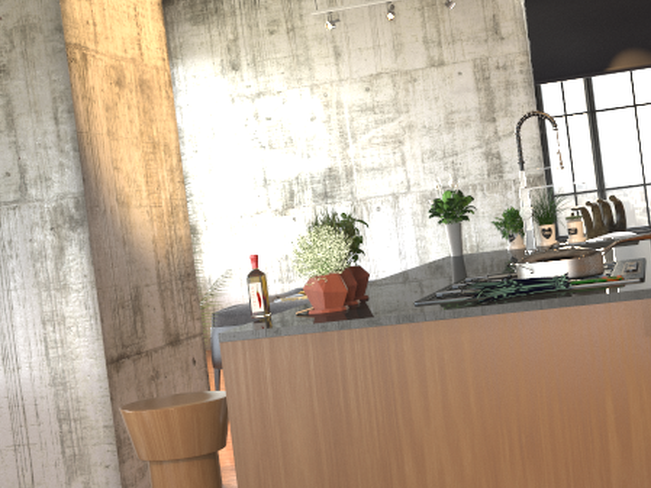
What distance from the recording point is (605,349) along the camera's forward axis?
3.43 meters

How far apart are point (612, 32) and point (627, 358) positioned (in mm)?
14002

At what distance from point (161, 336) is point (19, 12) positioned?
79.0 inches

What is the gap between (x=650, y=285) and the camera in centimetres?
348

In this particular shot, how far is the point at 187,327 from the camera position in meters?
7.83

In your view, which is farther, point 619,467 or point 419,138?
point 419,138

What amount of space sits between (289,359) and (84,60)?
363 cm

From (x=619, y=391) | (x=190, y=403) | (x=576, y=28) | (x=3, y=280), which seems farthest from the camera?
(x=576, y=28)

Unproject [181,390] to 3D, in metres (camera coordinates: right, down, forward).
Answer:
(-0.85, 0.87, 7.62)

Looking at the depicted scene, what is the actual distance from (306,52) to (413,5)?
161 cm

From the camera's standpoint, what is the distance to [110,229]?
6887mm

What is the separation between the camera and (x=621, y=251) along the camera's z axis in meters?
5.71

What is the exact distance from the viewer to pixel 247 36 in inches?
708

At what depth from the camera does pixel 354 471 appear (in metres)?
3.61

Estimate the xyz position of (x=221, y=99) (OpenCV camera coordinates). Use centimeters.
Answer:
(-148, -205, 1812)

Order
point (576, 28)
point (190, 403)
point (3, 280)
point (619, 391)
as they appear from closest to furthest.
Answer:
point (619, 391) → point (190, 403) → point (3, 280) → point (576, 28)

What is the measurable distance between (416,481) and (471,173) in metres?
13.9

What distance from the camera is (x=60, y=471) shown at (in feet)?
22.0

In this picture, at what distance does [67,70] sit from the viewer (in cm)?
661

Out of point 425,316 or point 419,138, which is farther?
point 419,138

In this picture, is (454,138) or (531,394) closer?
(531,394)

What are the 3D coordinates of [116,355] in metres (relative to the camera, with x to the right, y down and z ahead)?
(-1.11, 0.59, 6.77)

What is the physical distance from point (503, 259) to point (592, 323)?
2905mm
